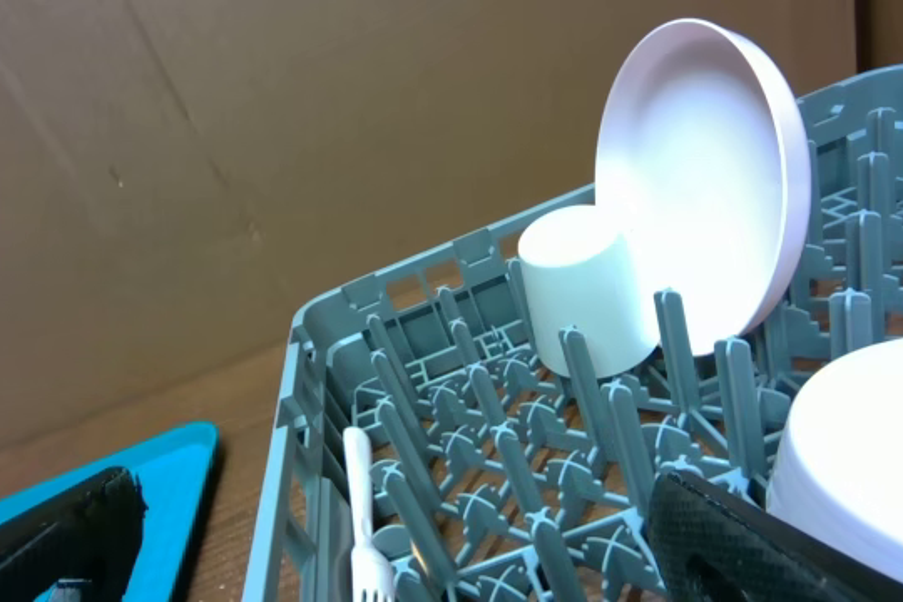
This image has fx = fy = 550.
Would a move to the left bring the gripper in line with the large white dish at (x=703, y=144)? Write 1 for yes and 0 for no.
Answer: 0
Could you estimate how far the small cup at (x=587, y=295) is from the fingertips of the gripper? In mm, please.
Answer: 229
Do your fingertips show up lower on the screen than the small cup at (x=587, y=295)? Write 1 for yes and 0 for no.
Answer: 1
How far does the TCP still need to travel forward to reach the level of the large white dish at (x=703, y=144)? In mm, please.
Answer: 239
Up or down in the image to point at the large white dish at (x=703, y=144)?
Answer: up
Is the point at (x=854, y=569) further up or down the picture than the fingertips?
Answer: down
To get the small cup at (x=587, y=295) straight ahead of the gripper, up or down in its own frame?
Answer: down
